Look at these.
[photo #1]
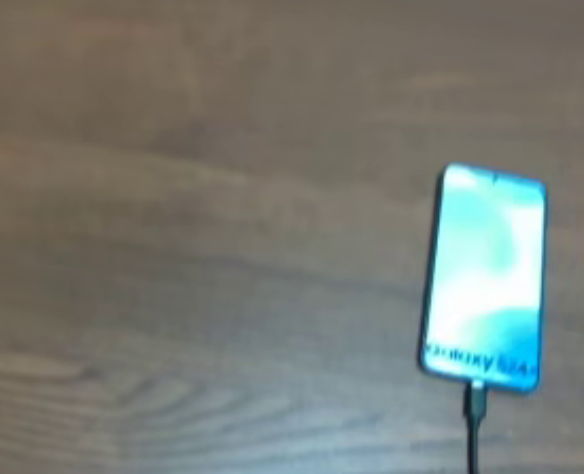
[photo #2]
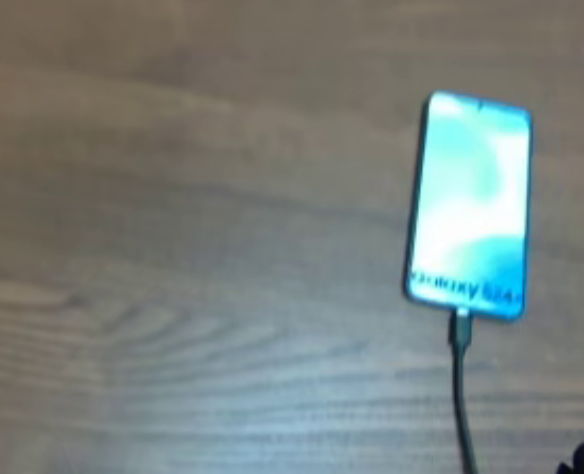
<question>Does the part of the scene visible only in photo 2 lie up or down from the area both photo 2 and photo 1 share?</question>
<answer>down</answer>
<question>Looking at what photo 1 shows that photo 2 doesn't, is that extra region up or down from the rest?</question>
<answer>up</answer>
